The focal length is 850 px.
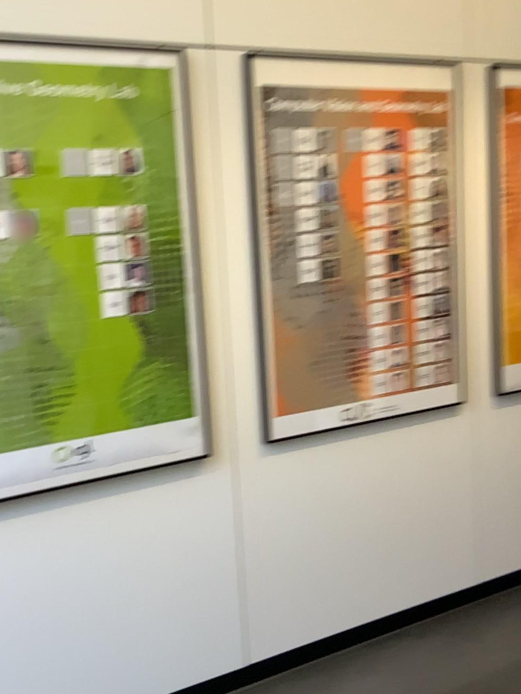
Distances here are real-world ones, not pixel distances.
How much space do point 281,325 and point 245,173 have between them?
0.52 meters

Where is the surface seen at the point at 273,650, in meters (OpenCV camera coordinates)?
(0.04, 1.07, 3.00)

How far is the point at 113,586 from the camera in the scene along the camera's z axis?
2.65 m

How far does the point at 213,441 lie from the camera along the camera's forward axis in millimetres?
2802

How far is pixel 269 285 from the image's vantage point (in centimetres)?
284

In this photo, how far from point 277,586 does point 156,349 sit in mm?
994

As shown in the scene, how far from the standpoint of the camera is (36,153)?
7.73 feet

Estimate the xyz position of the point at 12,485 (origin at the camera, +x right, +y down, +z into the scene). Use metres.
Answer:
(-0.72, 0.40, 2.42)

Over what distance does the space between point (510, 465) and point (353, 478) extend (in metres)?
0.82

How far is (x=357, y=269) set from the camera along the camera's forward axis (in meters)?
3.01

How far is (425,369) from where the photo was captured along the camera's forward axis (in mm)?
3241

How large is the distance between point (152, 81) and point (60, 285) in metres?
0.68

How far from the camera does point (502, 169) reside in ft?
11.0

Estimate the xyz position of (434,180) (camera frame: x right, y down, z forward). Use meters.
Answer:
(0.64, -0.62, 3.17)

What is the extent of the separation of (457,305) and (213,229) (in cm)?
111

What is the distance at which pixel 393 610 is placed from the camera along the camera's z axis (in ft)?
10.9

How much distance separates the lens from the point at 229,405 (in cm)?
281
